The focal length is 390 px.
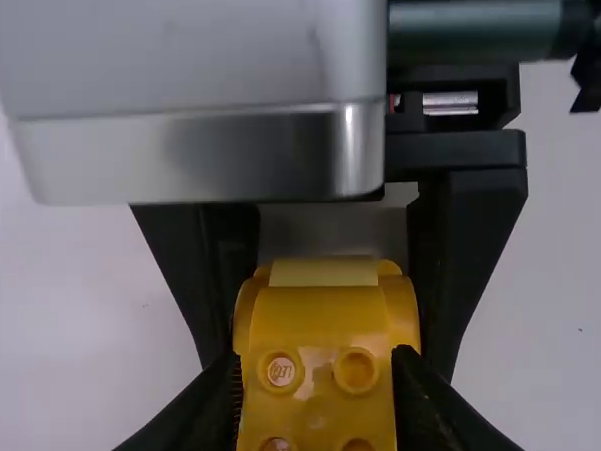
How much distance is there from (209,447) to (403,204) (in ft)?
0.397

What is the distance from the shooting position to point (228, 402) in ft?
0.264

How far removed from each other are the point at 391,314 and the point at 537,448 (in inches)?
2.93

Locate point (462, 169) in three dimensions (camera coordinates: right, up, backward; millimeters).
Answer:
(38, 13, -91)

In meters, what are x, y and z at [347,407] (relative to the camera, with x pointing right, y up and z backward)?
(0.010, -0.040, -0.085)

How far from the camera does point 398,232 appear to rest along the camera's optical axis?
0.519ft

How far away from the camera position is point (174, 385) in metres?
0.141

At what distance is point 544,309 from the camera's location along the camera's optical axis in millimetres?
139

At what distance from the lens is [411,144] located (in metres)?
0.091

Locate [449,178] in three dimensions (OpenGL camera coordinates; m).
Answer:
(0.035, 0.011, -0.091)

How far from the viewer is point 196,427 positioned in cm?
6.2

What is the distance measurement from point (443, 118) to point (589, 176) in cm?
10.7

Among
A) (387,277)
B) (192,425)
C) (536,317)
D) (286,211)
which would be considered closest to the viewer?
(192,425)

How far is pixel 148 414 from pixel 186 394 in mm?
84

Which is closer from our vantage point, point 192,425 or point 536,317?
point 192,425

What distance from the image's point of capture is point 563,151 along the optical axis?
6.54 inches

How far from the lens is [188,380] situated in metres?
0.141

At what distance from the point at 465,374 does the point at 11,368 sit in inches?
6.57

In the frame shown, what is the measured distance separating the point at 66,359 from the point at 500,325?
16.2 centimetres

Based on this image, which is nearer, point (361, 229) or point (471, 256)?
point (471, 256)

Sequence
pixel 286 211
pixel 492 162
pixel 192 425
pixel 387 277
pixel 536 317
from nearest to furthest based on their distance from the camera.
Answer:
1. pixel 192 425
2. pixel 492 162
3. pixel 387 277
4. pixel 536 317
5. pixel 286 211

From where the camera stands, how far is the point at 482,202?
91mm

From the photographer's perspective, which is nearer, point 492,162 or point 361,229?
point 492,162
